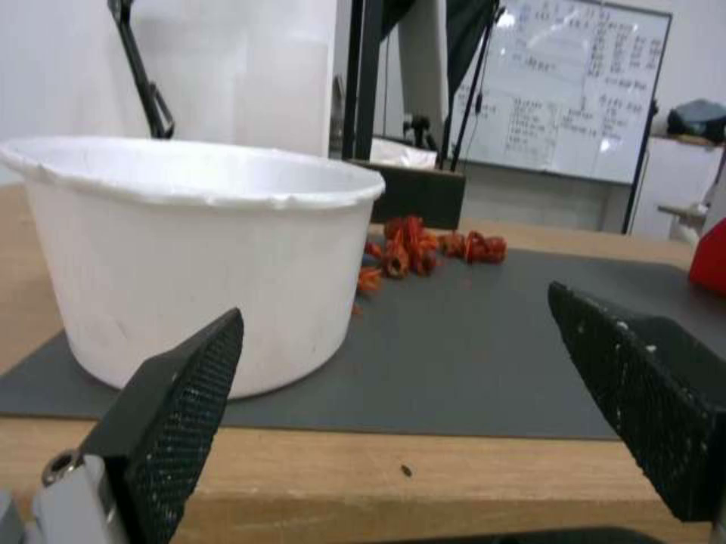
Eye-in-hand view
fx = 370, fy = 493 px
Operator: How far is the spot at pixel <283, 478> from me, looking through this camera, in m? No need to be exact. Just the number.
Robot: 0.17
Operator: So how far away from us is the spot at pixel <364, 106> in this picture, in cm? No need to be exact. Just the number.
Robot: 87
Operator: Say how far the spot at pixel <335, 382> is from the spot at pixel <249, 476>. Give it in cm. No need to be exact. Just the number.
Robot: 8
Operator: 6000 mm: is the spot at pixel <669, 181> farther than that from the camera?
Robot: No.
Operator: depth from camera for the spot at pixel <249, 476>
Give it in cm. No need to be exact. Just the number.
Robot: 17
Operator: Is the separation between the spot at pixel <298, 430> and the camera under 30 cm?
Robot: Yes.
